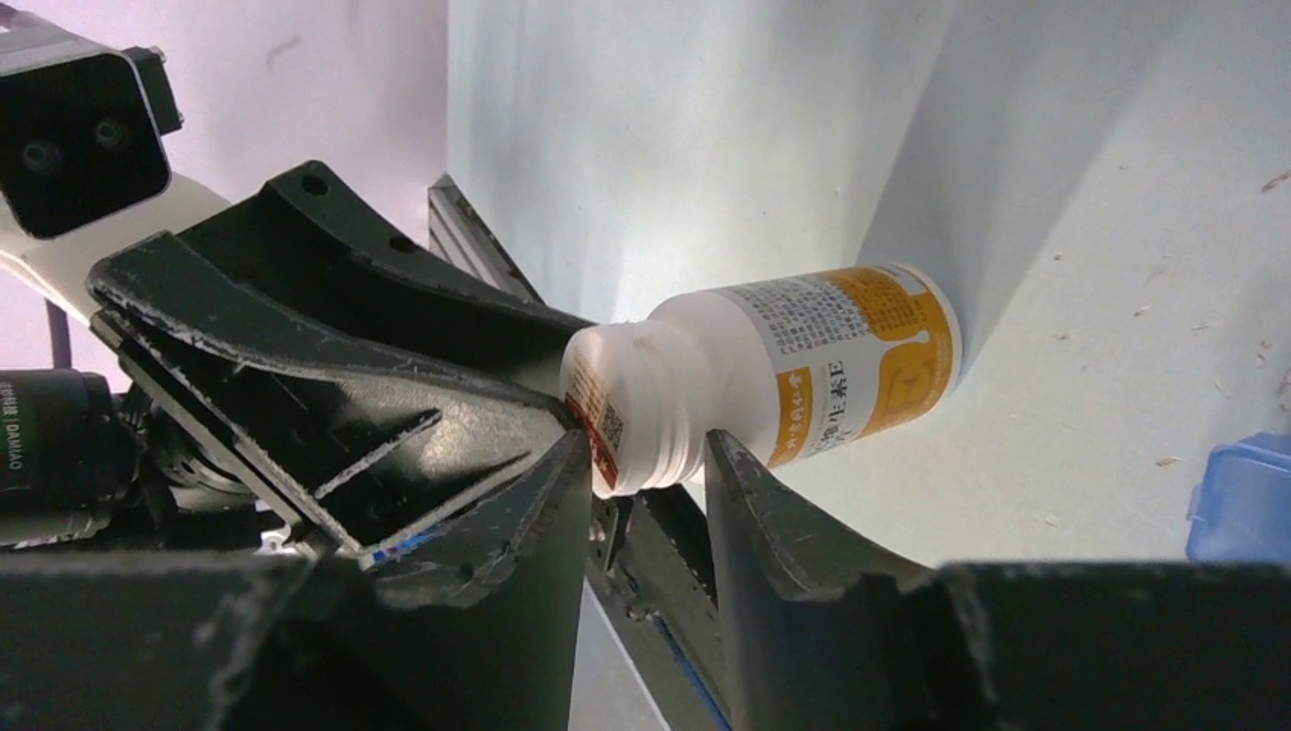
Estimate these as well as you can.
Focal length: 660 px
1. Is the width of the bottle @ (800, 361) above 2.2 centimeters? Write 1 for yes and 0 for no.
1
